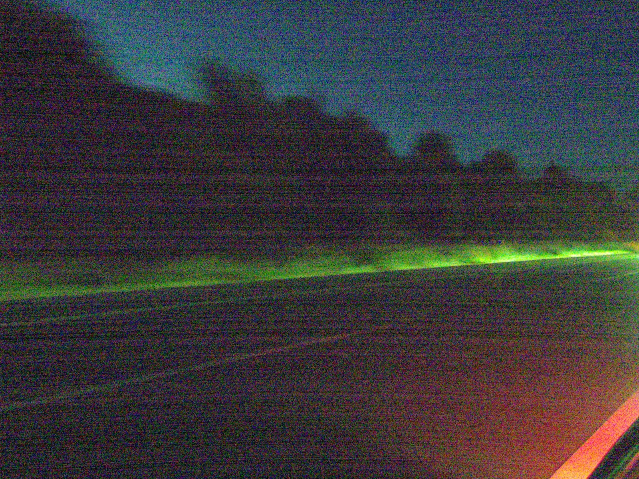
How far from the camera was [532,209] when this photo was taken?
40489 mm

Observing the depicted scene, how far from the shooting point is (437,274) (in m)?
15.1

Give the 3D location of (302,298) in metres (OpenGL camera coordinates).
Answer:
(-0.40, -1.34, -9.38)

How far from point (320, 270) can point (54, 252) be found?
28.9 ft

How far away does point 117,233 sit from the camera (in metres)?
13.4

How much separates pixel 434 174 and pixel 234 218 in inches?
673

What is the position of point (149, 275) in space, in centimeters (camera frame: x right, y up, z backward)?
(-494, -100, -1157)

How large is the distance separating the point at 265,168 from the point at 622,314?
15679 millimetres

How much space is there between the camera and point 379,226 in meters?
23.1

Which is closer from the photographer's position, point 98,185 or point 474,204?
point 98,185

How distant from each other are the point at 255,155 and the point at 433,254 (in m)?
10.3

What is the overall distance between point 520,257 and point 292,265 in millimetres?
17807

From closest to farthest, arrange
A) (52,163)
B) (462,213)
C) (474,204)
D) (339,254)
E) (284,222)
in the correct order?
(52,163), (339,254), (284,222), (462,213), (474,204)

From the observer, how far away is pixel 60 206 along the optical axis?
41.2ft

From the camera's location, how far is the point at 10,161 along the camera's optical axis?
1237cm

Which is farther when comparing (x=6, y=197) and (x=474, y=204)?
(x=474, y=204)

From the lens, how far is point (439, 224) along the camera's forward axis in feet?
89.2

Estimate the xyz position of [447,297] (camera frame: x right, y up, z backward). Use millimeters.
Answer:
(3137, -1358, -9700)

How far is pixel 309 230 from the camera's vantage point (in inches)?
772

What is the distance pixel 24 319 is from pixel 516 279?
13.9 m

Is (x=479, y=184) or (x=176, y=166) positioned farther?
(x=479, y=184)

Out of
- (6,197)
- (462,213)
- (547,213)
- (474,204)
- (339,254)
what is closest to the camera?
(6,197)

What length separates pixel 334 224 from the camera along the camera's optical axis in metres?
22.0
